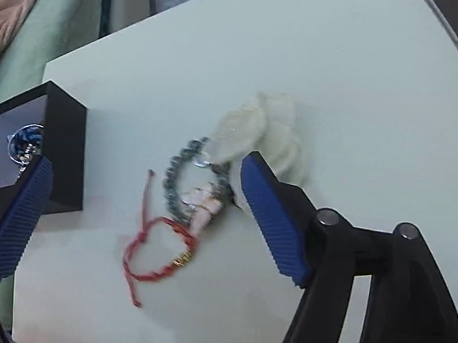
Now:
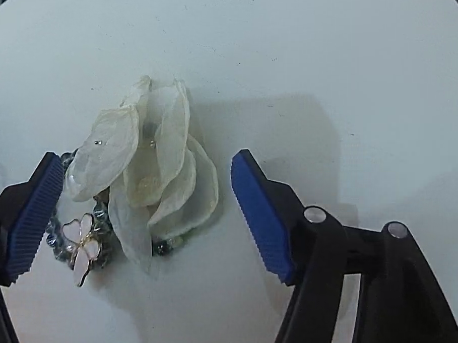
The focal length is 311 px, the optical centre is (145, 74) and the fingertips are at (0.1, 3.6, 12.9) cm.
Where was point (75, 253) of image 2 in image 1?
[194, 211]
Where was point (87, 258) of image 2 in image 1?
[207, 213]
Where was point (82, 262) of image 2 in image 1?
[202, 217]
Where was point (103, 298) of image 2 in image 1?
[216, 246]
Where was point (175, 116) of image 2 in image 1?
[282, 117]
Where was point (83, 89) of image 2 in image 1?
[203, 98]
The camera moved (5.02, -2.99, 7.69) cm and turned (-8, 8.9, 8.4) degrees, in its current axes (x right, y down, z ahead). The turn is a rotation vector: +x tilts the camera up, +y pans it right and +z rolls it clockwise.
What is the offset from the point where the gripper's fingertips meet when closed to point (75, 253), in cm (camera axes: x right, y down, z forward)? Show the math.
In image 1: (194, 211)
Lens distortion: too large to triangulate
Depth: about 14.6 cm
Right of the camera: about -3.8 cm
Down from the camera: about 9.8 cm
Offset = (right, down, depth) - fingertips = (-3.8, 9.8, 14.6) - (0.1, 3.6, 12.9) = (-3.9, 6.2, 1.7) cm
Between the fingers? no
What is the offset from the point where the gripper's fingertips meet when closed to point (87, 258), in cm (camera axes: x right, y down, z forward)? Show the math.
In image 1: (207, 213)
Lens distortion: too large to triangulate
Depth: about 13.6 cm
Right of the camera: about -3.0 cm
Down from the camera: about 9.4 cm
Offset = (right, down, depth) - fingertips = (-3.0, 9.4, 13.6) - (0.1, 3.6, 12.9) = (-3.1, 5.8, 0.7) cm
Between the fingers? no
